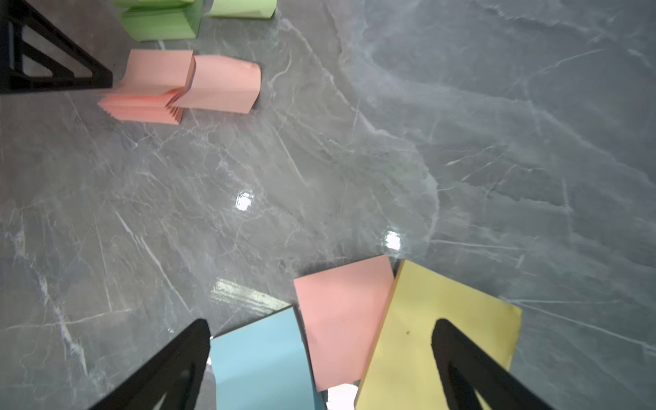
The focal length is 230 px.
does point (145, 211) sit further than 60 cm away from the lens Answer: Nope.
Please compute the straight-line distance between point (472, 391) and point (145, 211). Answer: About 27.2 cm.
Estimate the extra distance from the camera to point (493, 58) compared with point (442, 363). Answer: About 11.8 cm.
what is distance of point (480, 80) to the camera Answer: About 20.5 cm.
Length of the straight line joining point (480, 80) and point (306, 55)? Answer: About 16.4 cm.
I'm trying to figure out if point (151, 13) or point (472, 391) is closer to the camera. Which? Answer: Point (472, 391).
